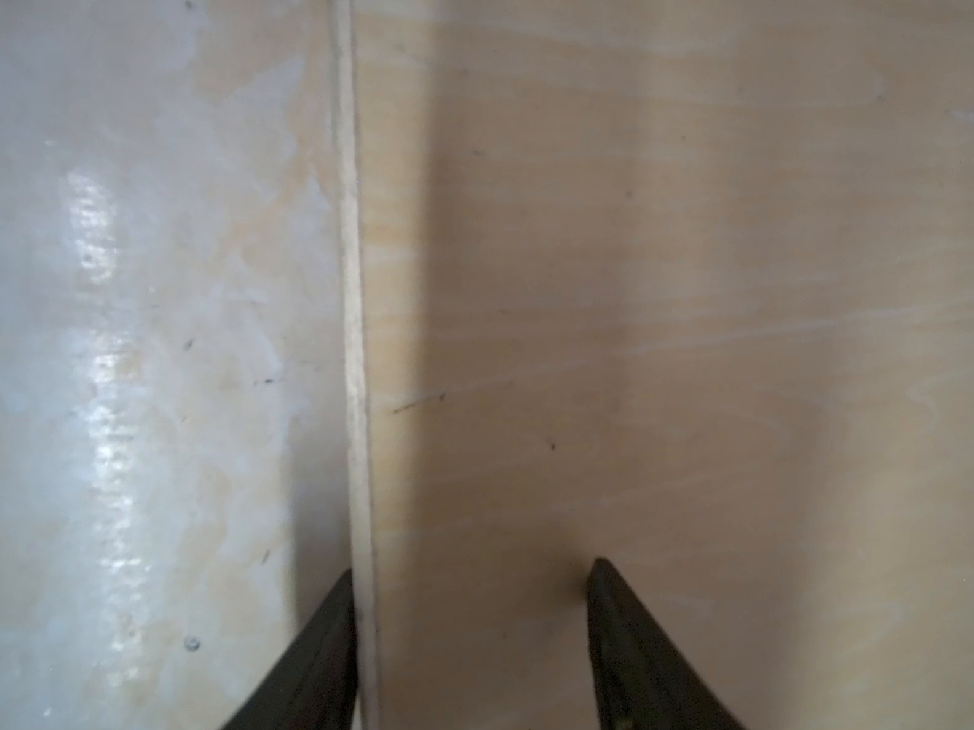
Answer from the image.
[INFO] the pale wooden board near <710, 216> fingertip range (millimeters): 100
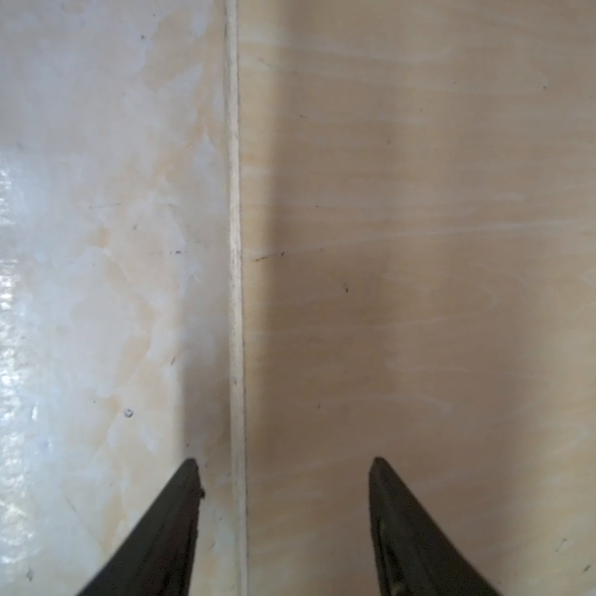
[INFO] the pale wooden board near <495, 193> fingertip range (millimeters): 146
